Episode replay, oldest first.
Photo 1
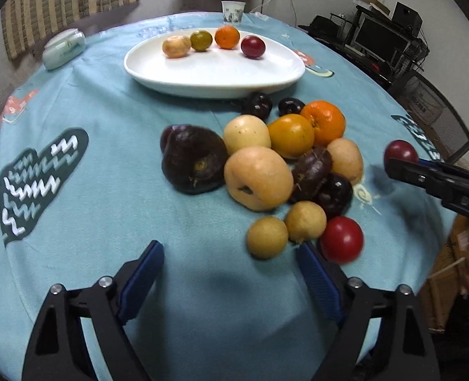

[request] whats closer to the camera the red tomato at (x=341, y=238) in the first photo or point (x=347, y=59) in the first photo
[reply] That's the red tomato at (x=341, y=238) in the first photo.
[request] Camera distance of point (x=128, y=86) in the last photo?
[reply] About 20.0 centimeters.
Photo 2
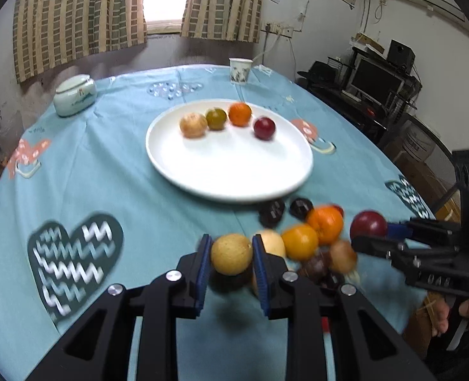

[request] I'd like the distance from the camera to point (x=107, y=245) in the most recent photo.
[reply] I'd say 17.3 centimeters.
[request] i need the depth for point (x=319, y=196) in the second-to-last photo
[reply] Approximately 12.6 centimeters.
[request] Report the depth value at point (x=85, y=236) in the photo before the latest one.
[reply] About 10.6 centimeters.
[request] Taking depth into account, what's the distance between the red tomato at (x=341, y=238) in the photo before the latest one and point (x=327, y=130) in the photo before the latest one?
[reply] It comes to 9.3 centimeters.
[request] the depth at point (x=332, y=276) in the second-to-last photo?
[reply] It's roughly 7.5 centimeters from the lens.
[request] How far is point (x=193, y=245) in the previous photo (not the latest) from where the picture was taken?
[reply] Around 11.6 centimeters.
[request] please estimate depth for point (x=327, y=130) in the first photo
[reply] It's 14.8 centimeters away.
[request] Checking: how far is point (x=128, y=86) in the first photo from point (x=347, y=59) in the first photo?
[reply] My estimate is 118.5 centimeters.
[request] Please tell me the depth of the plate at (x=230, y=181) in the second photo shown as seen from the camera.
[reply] Its depth is about 25.7 centimeters.
